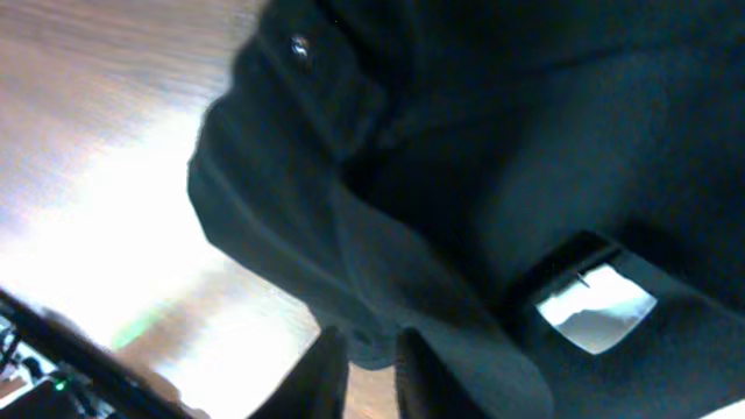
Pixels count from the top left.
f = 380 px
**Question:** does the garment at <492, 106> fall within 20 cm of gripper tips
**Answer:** yes

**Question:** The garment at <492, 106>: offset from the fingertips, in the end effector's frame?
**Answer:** right by 3.8 cm / up by 5.1 cm / forward by 4.8 cm

